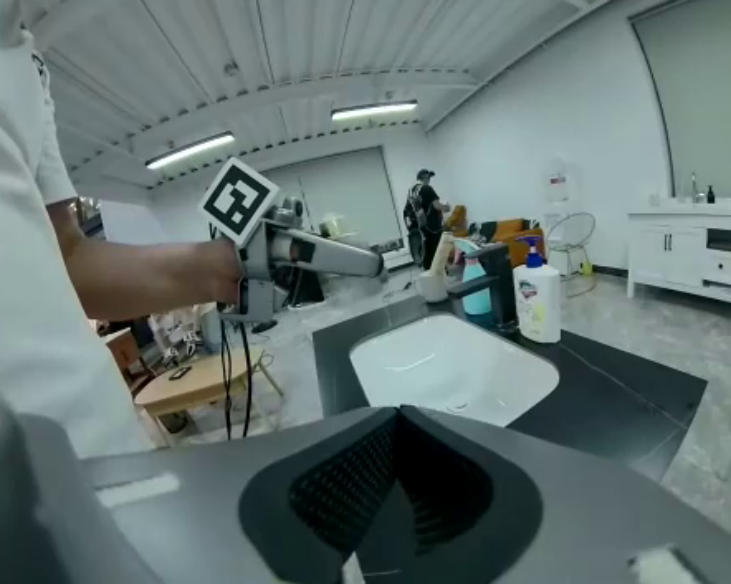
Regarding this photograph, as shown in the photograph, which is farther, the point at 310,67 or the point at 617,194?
the point at 310,67

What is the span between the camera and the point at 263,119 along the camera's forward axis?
3130 millimetres

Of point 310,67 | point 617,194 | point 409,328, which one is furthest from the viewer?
point 310,67

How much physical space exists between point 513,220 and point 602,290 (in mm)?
1742

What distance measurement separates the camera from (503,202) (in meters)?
3.303

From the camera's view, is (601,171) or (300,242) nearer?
(300,242)

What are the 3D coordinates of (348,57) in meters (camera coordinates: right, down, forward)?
(-0.277, -2.515, 2.112)

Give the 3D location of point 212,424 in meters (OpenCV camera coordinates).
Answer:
(-1.209, 1.012, 1.710)

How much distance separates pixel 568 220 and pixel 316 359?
293.9cm

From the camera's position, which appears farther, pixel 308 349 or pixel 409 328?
pixel 308 349

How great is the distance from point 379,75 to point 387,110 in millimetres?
468

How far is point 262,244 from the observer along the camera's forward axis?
22.1 centimetres

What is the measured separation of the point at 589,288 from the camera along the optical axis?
1858 mm

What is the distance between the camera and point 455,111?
3563 millimetres

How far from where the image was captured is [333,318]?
2.725 metres

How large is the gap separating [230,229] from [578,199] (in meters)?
3.255

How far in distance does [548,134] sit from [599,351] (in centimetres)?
320.2

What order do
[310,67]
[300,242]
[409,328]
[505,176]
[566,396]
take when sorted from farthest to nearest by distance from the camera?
[505,176] → [310,67] → [409,328] → [566,396] → [300,242]

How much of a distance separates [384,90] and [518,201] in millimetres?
2359

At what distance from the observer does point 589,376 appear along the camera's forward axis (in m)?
0.280

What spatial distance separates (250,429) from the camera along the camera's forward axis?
5.124 ft

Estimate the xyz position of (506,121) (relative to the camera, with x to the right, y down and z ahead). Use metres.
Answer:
(1.861, -2.358, 2.669)

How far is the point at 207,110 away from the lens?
90.67 inches
